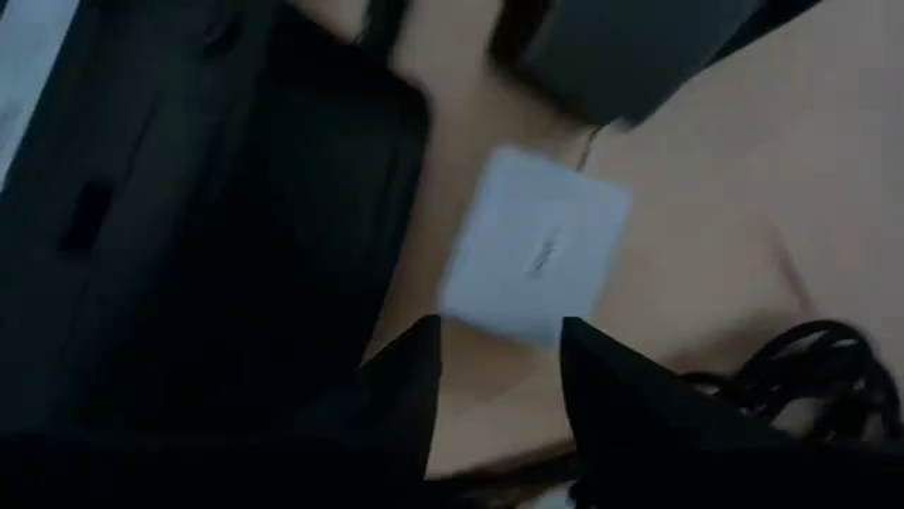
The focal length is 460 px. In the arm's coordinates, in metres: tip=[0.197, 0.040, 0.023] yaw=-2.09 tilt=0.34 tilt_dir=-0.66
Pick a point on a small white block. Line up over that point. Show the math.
Small white block: pixel (537, 248)
Spot straight below the gripper: (486, 315)
Gap right in the picture ≈ 0.015 m
Gap up in the picture ≈ 0.020 m
Picture right, in the arm's axes = (cos(yaw), sin(yaw)) = (cos(-2.09), sin(-2.09)) = (-0.496, -0.868)
Picture up, in the arm's axes = (-sin(yaw), cos(yaw)) = (0.868, -0.496)
Move = gap right × picture right + gap up × picture up = 0.015 × (-0.496, -0.868) + 0.020 × (0.868, -0.496) = (0.010, -0.023) m
Goal = tip + move = (0.197, 0.040) + (0.010, -0.023) = (0.207, 0.017) m
Length of the move = √(0.010² + (-0.023)²) = 0.025 m
Lined up to begin with (within 0.02 m)? 0.025 ≥ 0.02, so no
